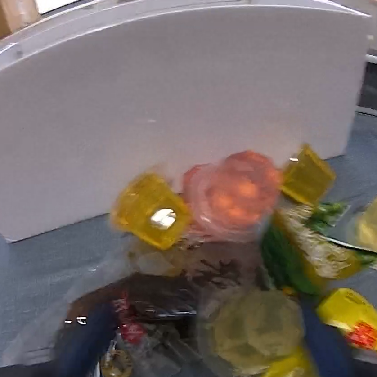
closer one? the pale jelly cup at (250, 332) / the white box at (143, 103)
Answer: The pale jelly cup
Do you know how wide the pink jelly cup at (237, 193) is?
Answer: 48 mm
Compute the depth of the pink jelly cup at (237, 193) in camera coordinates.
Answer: 135 mm
